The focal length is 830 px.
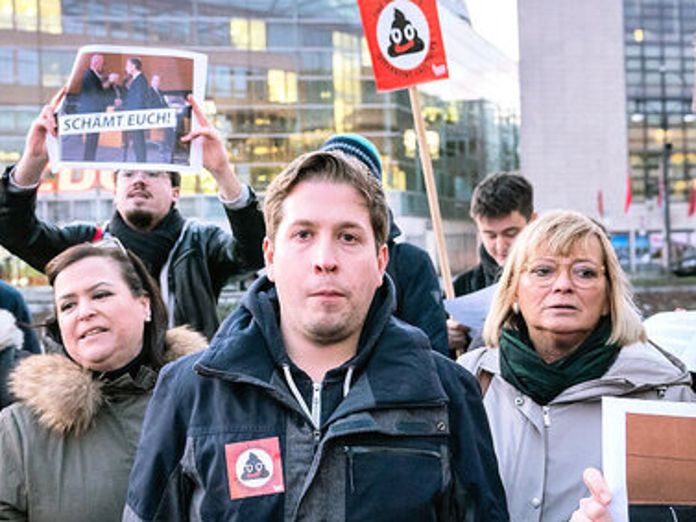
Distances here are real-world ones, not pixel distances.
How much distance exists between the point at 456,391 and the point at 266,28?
119 feet

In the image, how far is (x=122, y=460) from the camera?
100 inches

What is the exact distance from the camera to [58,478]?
8.23 ft

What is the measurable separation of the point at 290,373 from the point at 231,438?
0.22 meters

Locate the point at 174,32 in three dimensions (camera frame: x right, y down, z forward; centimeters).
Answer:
(-763, -1002, 3592)

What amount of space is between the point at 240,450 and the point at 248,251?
2234 millimetres

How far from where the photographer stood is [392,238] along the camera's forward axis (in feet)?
12.1

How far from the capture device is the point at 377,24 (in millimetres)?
5628

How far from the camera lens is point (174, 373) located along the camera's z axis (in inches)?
83.8

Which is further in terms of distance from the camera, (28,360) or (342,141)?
(342,141)

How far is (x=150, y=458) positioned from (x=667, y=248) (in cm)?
4498

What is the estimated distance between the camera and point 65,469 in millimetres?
2521

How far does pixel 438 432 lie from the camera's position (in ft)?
6.67

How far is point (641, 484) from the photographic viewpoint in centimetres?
188

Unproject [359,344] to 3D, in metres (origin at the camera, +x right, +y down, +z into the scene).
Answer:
(0.02, 0.21, 2.14)

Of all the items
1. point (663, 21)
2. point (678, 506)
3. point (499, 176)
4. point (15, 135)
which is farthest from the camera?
point (663, 21)

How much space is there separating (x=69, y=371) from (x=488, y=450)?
52.0 inches

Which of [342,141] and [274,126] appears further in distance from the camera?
[274,126]

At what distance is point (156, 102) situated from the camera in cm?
376

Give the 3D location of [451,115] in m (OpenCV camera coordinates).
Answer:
(5.03, -7.20, 41.46)

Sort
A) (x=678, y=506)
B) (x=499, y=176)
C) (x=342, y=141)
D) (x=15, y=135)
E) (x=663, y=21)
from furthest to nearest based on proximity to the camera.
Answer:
(x=663, y=21)
(x=15, y=135)
(x=499, y=176)
(x=342, y=141)
(x=678, y=506)

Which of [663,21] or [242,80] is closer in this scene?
[242,80]

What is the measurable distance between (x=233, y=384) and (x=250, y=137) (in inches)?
1370
